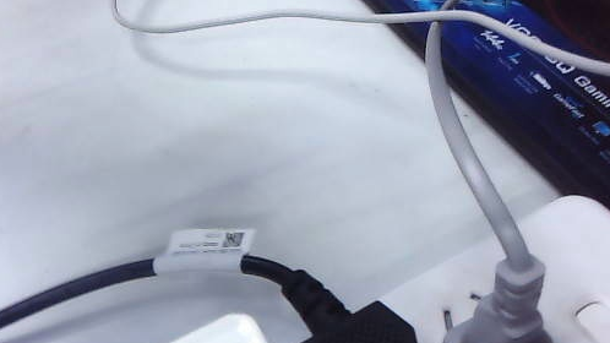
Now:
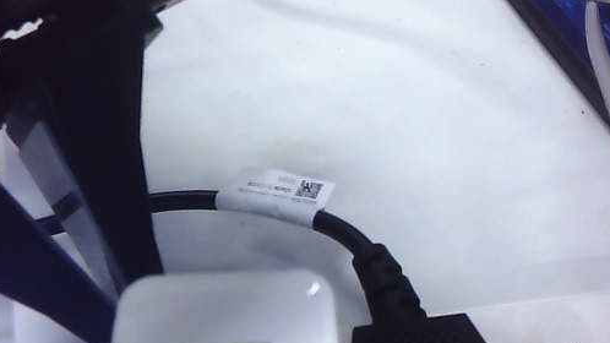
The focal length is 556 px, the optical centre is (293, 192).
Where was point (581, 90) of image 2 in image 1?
[463, 97]
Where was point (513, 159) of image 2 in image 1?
[411, 166]
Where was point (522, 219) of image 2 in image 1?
[423, 216]
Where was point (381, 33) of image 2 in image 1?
[288, 78]
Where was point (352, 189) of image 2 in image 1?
[275, 216]
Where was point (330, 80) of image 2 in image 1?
[248, 125]
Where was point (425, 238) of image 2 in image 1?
[342, 247]
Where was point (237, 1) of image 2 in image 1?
[160, 72]
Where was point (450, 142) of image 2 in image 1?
[356, 161]
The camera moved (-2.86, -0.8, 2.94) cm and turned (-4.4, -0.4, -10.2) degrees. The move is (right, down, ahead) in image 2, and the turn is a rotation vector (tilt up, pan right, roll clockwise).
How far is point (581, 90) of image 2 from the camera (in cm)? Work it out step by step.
Same point in image 1: (463, 97)
Lens distortion: small
With the camera's turn undone = (463, 97) rotated by (4.4, 0.4, 10.2) degrees = (488, 85)
Shift in x = 488 - 581 = -93 px
Pixels from centre = 488 - 293 = 195 px
Depth = (focal length * move right - pixels from centre * move ahead) / shift = (556 * (-2.86) - 195 * 2.94) / (-93) = (-1590.16 - 573.3) / (-93) = -2163.46 / (-93) = 23.3 cm
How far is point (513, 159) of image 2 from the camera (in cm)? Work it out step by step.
Same point in image 1: (411, 166)
Lens distortion: small
With the camera's turn undone = (411, 166) rotated by (4.4, 0.4, 10.2) degrees = (422, 145)
Shift in x = 422 - 513 = -91 px
Pixels from centre = 422 - 293 = 129 px
Depth = (focal length * move right - pixels from centre * move ahead) / shift = (556 * (-2.86) - 129 * 2.94) / (-91) = (-1590.16 - 379.26) / (-91) = -1969.42 / (-91) = 21.6 cm
